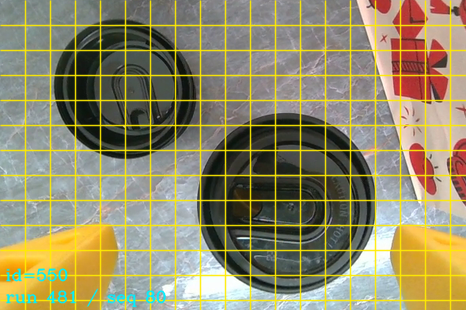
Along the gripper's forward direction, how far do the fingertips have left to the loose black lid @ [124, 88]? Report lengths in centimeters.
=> 13.6 cm
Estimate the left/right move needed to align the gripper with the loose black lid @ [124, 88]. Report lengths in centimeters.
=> Left 9.1 cm
